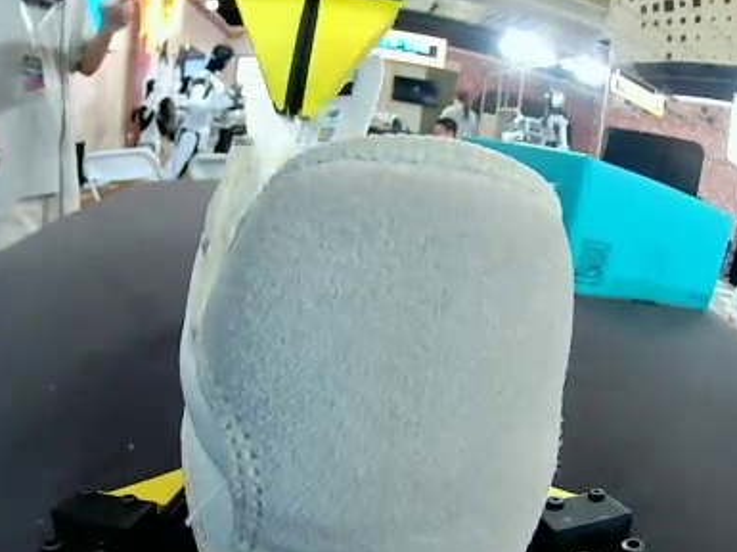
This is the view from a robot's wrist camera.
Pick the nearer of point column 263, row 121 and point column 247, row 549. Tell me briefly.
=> Should be point column 247, row 549.
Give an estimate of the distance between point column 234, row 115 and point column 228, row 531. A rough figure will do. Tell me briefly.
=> Close to 318 cm.
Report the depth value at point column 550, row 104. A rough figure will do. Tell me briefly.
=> Point column 550, row 104 sits about 385 cm away.
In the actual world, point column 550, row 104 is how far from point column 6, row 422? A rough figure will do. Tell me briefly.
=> Best guess: 476 cm.
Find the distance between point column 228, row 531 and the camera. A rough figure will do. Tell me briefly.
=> Looks like 5 cm.
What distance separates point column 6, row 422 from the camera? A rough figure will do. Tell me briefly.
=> About 13 cm from the camera.
